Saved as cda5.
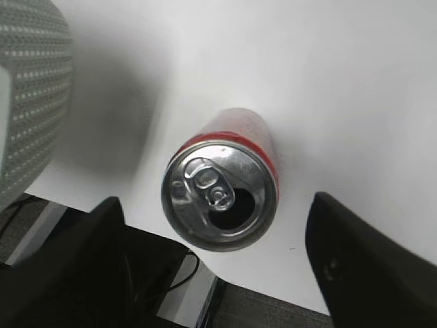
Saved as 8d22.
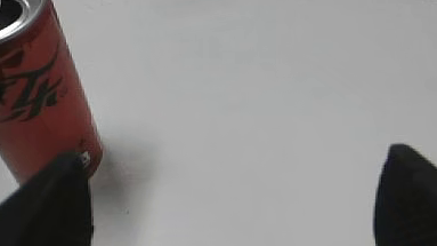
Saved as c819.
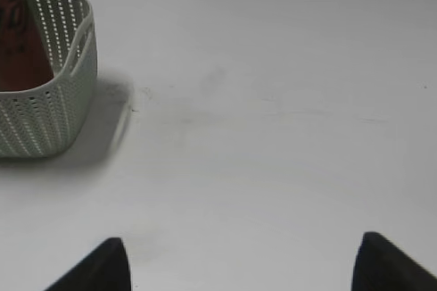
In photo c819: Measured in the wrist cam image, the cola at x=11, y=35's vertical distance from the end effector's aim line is 3.4 cm up.
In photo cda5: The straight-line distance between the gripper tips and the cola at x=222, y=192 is 3.1 cm.
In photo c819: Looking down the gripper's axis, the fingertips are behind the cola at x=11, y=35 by 25.5 cm.
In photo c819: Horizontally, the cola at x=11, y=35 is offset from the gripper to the left.
